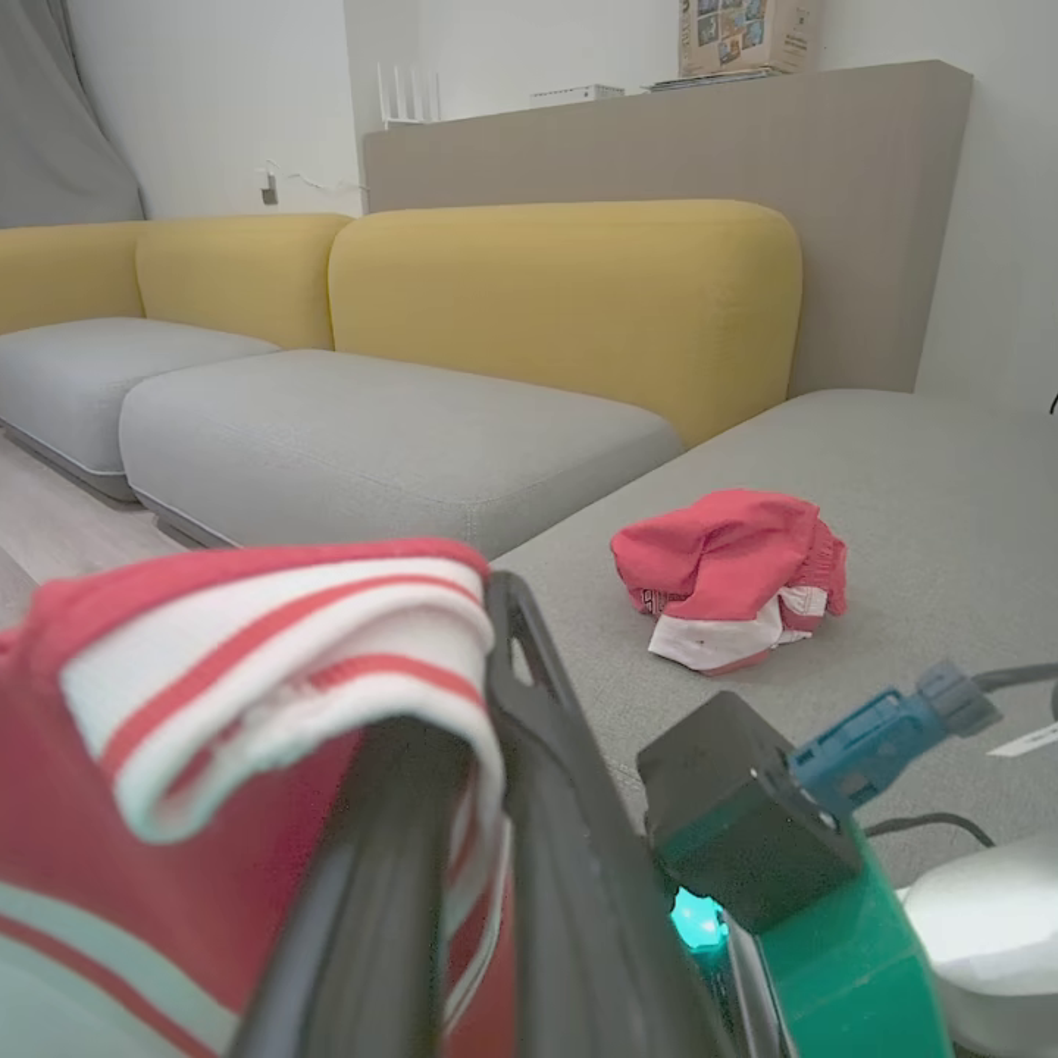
I need the width of the cloth near column 731, row 563.
Answer: approximately 148 millimetres
what depth is the cloth near column 731, row 563 at
Answer: approximately 509 millimetres
